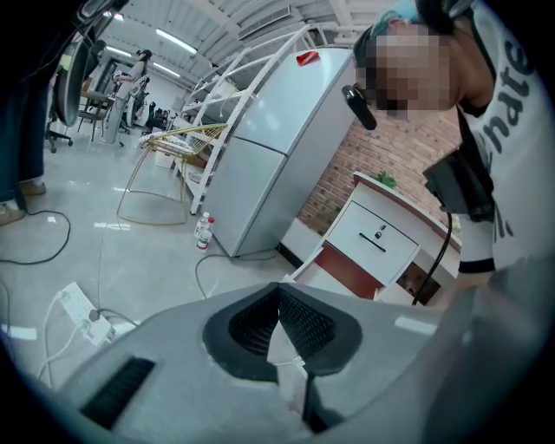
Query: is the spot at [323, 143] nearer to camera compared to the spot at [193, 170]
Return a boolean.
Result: true
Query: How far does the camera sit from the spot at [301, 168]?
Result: about 74.1 cm
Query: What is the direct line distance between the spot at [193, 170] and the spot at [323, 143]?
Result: about 133.2 cm
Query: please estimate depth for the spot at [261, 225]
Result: about 78.4 cm
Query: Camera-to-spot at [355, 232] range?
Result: about 45.6 cm
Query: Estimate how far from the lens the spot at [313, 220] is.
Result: about 109.3 cm
